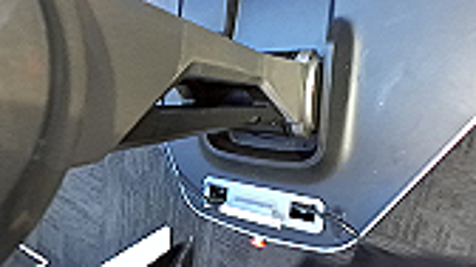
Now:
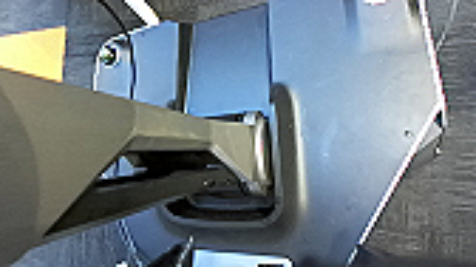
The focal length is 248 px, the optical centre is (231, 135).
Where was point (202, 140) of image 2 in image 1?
[253, 74]
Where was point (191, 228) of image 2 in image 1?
[230, 161]
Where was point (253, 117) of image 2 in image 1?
[307, 56]
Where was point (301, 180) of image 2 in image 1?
[348, 127]
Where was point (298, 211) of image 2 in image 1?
[340, 158]
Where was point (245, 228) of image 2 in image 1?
[282, 167]
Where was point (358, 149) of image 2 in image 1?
[421, 100]
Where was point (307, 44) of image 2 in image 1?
out of view
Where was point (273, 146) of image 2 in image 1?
[324, 89]
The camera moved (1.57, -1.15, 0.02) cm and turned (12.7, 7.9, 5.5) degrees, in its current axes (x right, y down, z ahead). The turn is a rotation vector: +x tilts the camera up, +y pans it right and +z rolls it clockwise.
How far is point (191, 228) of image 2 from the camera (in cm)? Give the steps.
In image 1: (230, 161)
Lens distortion: small
Without the rotation = (230, 161) rotated by (-12.7, -7.9, -5.5) degrees = (200, 221)
Disparity in x = 200 - 191 = 9 px, too small to triangulate
Estimated depth: about 43.2 cm
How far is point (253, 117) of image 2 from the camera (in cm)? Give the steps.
In image 1: (307, 56)
Lens distortion: small
Without the rotation = (307, 56) rotated by (-12.7, -7.9, -5.5) degrees = (264, 110)
Disparity in x = 264 - 253 = 11 px
Pixels from centre = 264 - 231 = 33 px
Depth = (focal length * move right - pixels from centre * move ahead) / disparity = (248 * 1.57 - 33 * 0.02) / 11 = (389.36 - 0.66) / 11 = 388.7 / 11 = 35.3 cm
